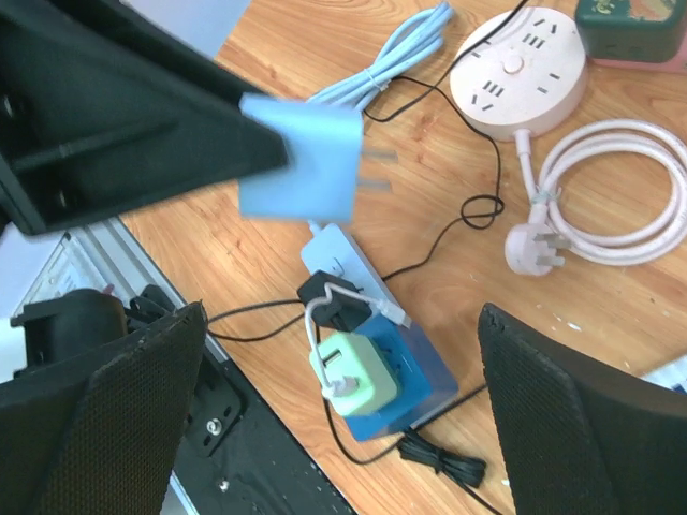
What's the camera's distance to the surface at [592, 455] in inches? Roughly is fine. Write numbers in words.
Three inches
is the camera less than 8 inches away from the surface at [559, 136]
Yes or no?
No
In three-dimensional space, how far apart are the surface at [671, 376] and the surface at [357, 320] in inches? Roughly is fine. Write numbers in words.
Eight inches
For my depth test, please say which of the surface at [357, 320] and the surface at [271, 42] is the farther object.
The surface at [271, 42]
